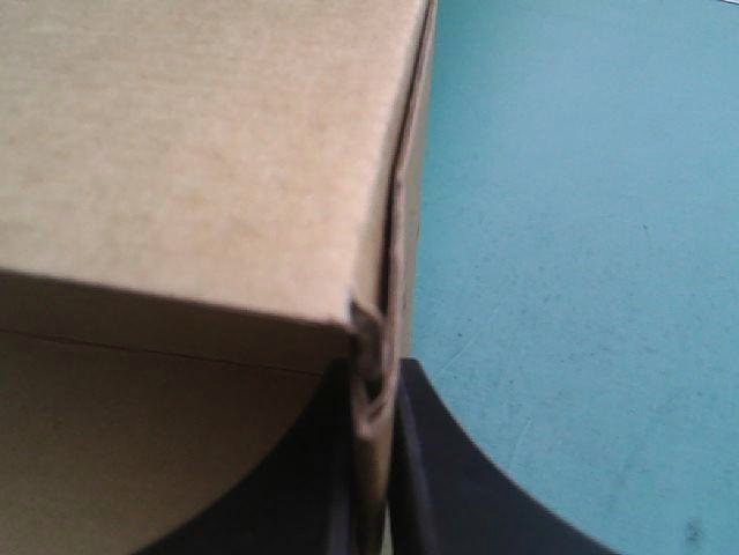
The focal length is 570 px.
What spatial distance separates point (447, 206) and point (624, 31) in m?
0.190

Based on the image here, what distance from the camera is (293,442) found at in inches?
3.36

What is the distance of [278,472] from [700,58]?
400 mm

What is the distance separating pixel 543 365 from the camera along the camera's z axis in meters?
0.265

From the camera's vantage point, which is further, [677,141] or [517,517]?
[677,141]

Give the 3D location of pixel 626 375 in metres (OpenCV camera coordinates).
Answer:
(0.118, 0.057, 0.261)

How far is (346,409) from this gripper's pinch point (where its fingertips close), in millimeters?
28

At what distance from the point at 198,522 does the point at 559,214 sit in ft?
0.913

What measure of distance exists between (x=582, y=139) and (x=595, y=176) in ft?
0.091

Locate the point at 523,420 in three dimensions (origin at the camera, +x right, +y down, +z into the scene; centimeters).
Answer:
(6.8, 7.5, 25.2)

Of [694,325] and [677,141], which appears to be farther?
[677,141]

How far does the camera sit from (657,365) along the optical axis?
26.3 cm

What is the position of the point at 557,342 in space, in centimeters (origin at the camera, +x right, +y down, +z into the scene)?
(8.9, 4.4, 27.1)

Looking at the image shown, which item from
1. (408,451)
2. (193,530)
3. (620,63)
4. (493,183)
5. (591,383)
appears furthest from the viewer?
(620,63)

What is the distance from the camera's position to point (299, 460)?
80 millimetres

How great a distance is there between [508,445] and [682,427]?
7.6 centimetres

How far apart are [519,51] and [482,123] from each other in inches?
2.73

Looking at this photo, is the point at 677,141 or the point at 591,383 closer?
the point at 591,383

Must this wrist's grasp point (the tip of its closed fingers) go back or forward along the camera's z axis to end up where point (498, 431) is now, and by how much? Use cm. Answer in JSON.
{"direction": "forward", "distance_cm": 12.7}

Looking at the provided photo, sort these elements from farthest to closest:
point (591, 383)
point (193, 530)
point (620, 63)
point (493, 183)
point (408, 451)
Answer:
point (620, 63)
point (493, 183)
point (591, 383)
point (408, 451)
point (193, 530)

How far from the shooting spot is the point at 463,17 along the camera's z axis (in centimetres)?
39.5

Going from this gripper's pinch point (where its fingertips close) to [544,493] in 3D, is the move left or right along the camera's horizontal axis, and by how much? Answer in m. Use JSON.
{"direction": "right", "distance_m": 0.071}

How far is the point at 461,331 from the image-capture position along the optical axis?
27.5cm

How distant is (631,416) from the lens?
25.1 cm

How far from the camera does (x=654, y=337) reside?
0.889 feet

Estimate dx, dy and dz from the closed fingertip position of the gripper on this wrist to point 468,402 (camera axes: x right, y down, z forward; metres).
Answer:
(0.044, 0.036, 0.134)

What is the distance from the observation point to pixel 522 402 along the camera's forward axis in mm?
256
